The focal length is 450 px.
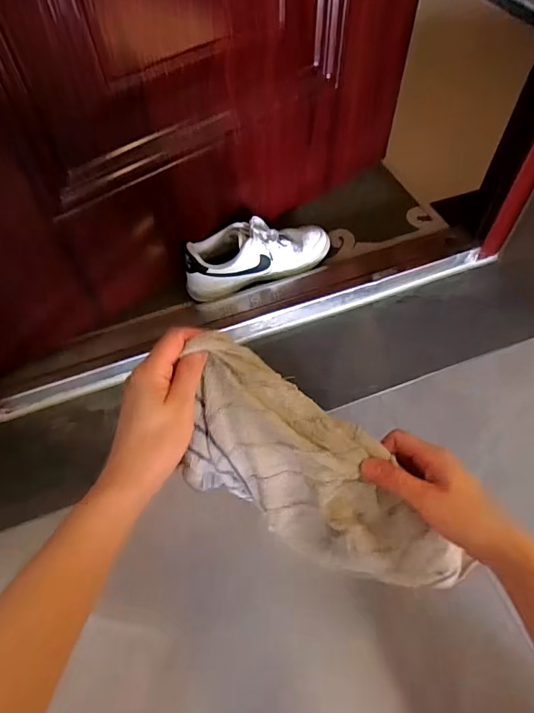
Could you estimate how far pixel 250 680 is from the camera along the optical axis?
0.549m

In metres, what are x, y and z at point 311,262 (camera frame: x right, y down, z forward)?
(0.081, -0.173, 0.833)

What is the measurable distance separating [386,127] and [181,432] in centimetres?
84.0

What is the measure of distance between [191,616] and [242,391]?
1.234 ft

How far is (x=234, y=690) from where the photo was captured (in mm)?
547

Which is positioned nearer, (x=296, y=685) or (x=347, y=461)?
(x=347, y=461)

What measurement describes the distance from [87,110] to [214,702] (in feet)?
2.359

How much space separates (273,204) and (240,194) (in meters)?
0.087

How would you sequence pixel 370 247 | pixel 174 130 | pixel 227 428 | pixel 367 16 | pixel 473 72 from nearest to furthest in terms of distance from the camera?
1. pixel 227 428
2. pixel 174 130
3. pixel 367 16
4. pixel 370 247
5. pixel 473 72

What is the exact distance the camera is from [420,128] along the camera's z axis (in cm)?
220.0

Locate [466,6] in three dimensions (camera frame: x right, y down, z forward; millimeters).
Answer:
(789, -1380, 1788)

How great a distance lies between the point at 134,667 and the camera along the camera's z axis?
1.807ft

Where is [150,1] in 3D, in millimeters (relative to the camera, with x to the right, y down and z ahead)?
(-129, -392, 499)

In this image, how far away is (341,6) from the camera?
2.205ft

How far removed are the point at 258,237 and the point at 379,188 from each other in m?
0.404

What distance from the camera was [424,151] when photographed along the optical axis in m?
2.248

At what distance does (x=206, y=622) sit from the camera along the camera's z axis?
58.0 centimetres

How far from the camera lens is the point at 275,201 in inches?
32.91

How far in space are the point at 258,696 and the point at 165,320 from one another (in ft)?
1.879

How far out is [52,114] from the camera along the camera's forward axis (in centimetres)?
51.1

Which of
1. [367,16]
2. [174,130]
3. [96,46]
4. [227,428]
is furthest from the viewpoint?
[367,16]

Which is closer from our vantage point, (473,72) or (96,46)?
(96,46)

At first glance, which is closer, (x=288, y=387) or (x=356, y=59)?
(x=288, y=387)
